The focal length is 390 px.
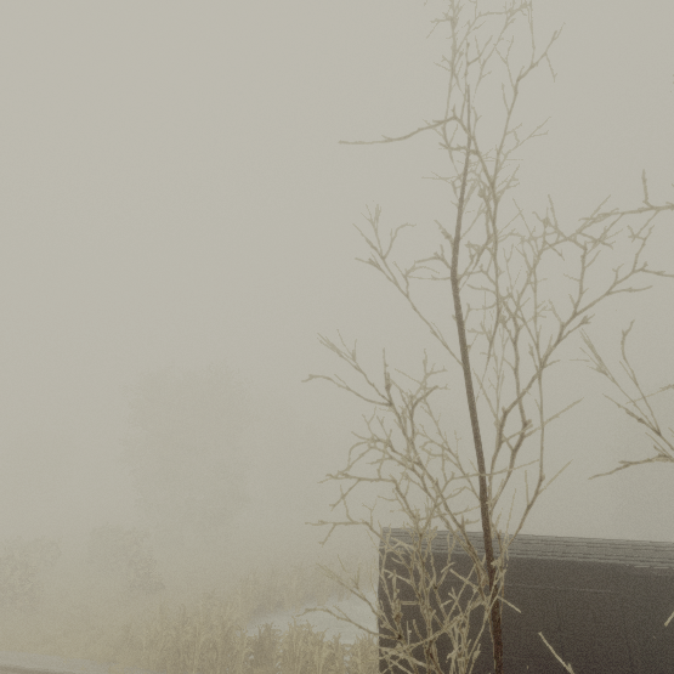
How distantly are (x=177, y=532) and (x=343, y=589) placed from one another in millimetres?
19339

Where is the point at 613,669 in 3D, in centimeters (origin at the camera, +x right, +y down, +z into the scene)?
(588, 713, 795)

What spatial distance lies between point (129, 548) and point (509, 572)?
86.0ft

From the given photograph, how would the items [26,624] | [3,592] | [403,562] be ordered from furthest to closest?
[3,592] → [26,624] → [403,562]

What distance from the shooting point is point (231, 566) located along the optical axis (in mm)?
27650

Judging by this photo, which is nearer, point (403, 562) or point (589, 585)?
point (403, 562)

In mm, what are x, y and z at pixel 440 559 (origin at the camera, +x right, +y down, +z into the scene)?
(2466, 5405, 9082)

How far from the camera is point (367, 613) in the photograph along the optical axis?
20834 millimetres

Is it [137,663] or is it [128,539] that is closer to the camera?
[137,663]

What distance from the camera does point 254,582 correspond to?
2081cm

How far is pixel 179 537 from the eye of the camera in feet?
111

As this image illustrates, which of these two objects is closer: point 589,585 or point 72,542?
point 589,585

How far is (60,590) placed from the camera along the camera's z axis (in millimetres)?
21678

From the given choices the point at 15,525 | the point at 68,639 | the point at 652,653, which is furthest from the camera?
the point at 15,525

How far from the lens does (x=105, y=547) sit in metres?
27.9

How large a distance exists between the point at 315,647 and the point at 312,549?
84.6 feet

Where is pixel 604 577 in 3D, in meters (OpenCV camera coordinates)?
(6.01, 5.48, 8.55)

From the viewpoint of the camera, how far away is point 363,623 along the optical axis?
19.5 m
